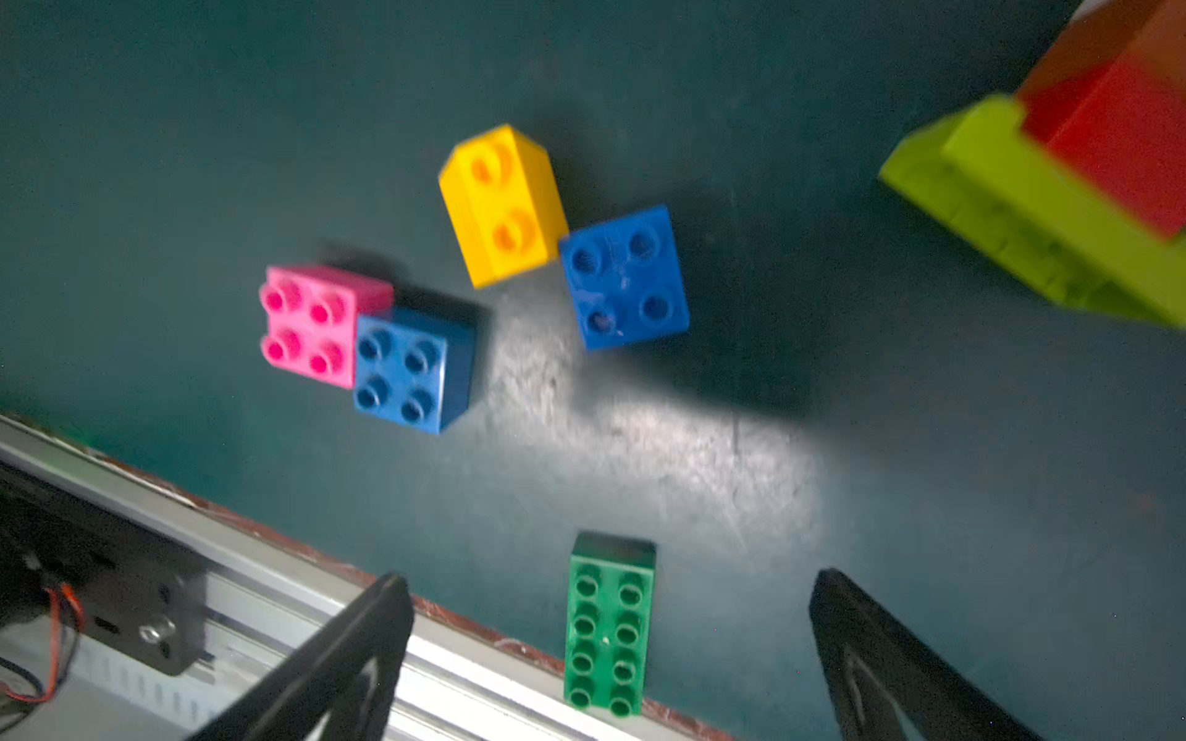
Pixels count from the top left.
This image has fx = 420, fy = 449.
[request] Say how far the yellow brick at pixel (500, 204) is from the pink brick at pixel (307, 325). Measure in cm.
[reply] 8cm.
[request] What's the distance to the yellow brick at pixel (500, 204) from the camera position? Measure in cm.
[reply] 11cm.
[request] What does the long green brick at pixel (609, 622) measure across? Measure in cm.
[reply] 3cm.
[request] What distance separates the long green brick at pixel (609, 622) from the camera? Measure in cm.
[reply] 16cm.
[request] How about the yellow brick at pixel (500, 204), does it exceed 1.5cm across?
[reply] Yes.
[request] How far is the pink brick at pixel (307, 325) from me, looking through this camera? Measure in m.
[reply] 0.14m.
